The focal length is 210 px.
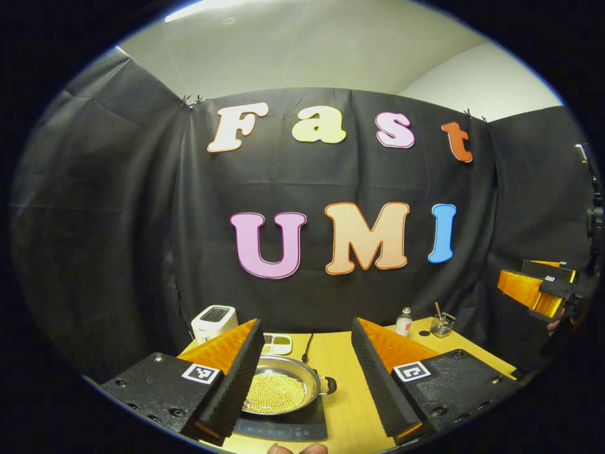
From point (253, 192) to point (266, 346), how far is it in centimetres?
68.3

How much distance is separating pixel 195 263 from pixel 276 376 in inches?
23.80

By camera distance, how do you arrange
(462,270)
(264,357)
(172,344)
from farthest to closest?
(462,270)
(172,344)
(264,357)

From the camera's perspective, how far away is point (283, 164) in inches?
30.07

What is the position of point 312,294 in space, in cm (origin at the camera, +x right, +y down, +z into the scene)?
(4.0, 30.4, 75.5)

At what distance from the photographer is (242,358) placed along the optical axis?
8.2 cm

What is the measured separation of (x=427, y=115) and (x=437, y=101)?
0.368 m

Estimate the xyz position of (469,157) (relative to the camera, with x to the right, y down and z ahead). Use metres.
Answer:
(0.848, -0.410, 0.699)

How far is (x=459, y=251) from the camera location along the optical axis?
738mm

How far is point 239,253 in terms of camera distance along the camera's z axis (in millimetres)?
760

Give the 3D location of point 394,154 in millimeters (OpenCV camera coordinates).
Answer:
(386, -346, 734)

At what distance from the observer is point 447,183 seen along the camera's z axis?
0.719 metres

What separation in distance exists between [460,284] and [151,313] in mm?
1439

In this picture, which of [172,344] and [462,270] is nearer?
[172,344]

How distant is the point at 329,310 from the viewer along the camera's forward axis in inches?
29.83

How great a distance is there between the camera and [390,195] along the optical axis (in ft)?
2.410

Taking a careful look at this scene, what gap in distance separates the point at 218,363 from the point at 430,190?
916mm

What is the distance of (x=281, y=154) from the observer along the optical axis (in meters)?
0.767

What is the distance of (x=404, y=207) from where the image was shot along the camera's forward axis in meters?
0.722

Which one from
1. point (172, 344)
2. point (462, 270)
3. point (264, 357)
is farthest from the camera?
point (462, 270)

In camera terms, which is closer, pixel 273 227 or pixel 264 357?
pixel 264 357

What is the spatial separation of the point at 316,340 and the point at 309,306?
0.172 metres
